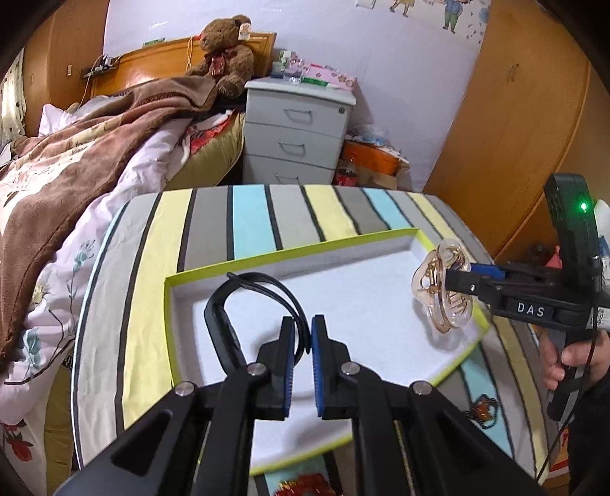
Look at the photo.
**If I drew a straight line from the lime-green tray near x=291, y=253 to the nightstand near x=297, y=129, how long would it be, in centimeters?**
74.9 centimeters

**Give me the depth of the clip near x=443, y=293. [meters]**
0.166 meters

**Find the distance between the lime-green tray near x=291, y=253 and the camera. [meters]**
0.206 meters

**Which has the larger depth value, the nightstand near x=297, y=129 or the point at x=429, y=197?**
the nightstand near x=297, y=129

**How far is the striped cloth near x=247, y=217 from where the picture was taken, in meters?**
0.273 meters

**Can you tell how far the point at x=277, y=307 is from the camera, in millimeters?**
198 millimeters

